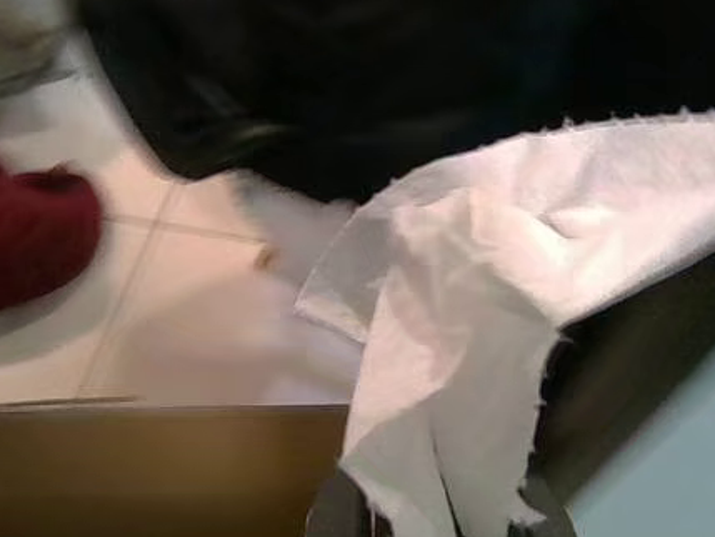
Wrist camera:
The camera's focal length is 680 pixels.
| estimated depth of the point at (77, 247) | 0.942 metres |
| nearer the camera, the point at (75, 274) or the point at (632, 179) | The point at (632, 179) |
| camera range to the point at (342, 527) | 0.071 metres |
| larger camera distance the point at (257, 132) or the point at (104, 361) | The point at (104, 361) |
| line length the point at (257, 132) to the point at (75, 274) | 0.577 metres |
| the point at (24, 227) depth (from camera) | 0.880 metres |
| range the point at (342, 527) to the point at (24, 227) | 0.919 metres |
